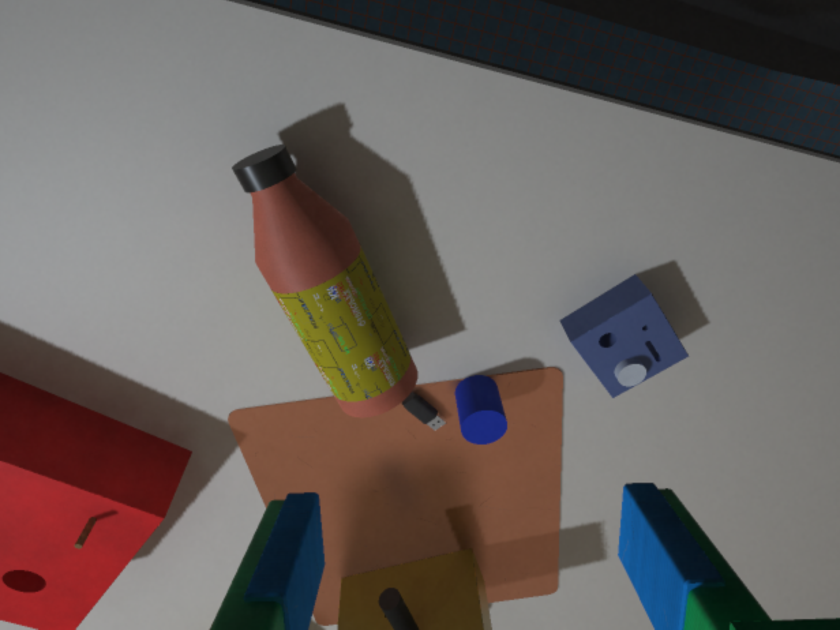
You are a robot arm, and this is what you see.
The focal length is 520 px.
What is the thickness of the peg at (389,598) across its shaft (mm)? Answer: 18 mm
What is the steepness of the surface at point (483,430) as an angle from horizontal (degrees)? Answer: 0 deg
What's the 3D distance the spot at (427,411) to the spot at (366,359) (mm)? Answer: 106 mm
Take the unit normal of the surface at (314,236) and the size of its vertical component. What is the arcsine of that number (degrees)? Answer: 49 deg
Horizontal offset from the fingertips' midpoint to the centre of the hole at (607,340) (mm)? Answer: 149 mm
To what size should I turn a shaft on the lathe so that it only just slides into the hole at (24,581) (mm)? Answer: 29 mm
